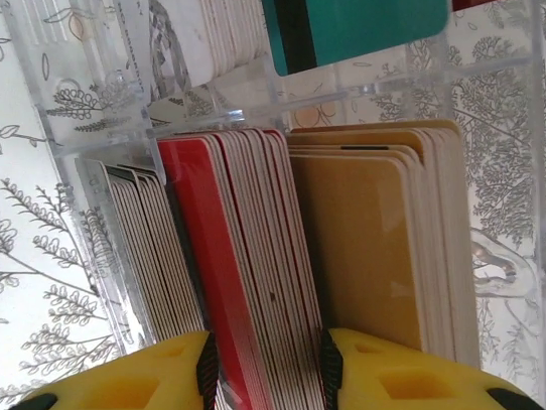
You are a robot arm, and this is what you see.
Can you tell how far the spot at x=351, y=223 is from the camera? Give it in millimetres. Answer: I'd estimate 82mm.
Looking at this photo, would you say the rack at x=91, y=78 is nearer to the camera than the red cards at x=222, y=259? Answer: No.
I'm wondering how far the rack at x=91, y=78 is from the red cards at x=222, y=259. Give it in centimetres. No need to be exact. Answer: About 9cm.
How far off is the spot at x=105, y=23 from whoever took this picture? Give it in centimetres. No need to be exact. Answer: That's 13cm.
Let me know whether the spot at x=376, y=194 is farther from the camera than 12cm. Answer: No.
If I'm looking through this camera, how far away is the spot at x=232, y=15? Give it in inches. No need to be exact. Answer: Around 3in.
